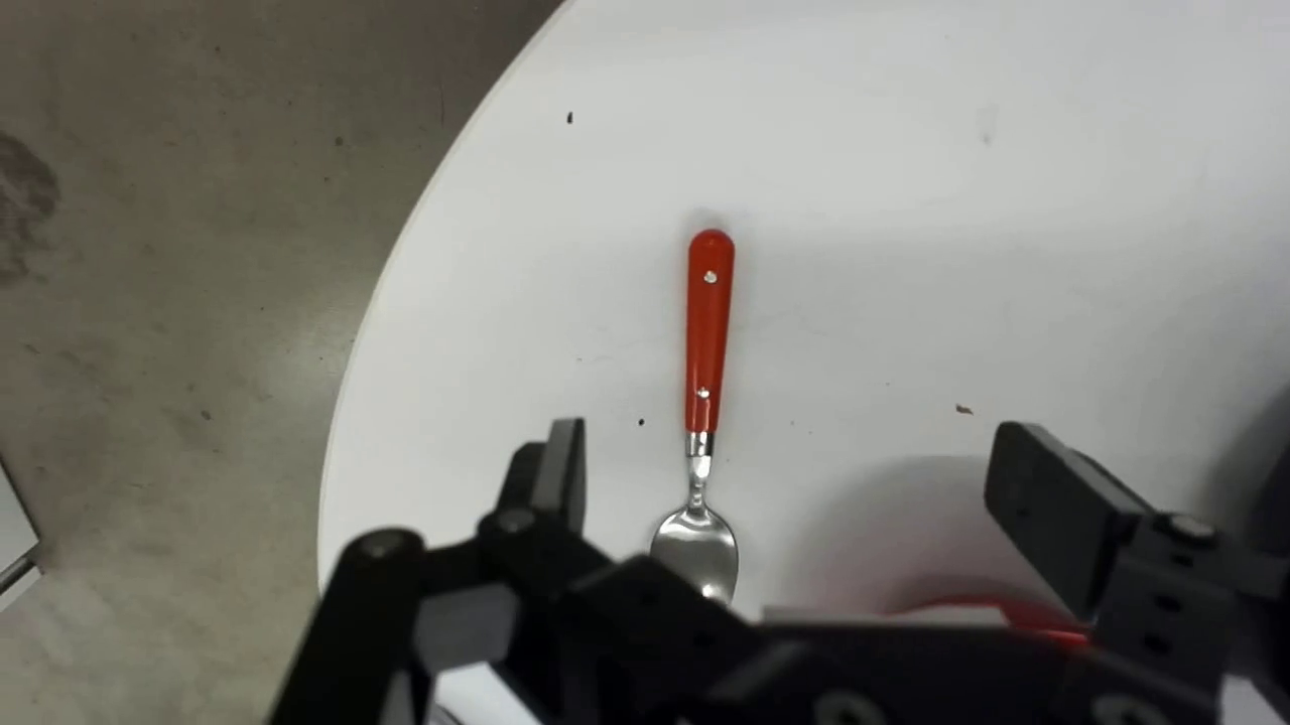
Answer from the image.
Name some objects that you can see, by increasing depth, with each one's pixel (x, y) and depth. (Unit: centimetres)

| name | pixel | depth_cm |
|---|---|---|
| red object | [712, 253] | 27.6 |
| red handled spoon | [694, 542] | 33.8 |

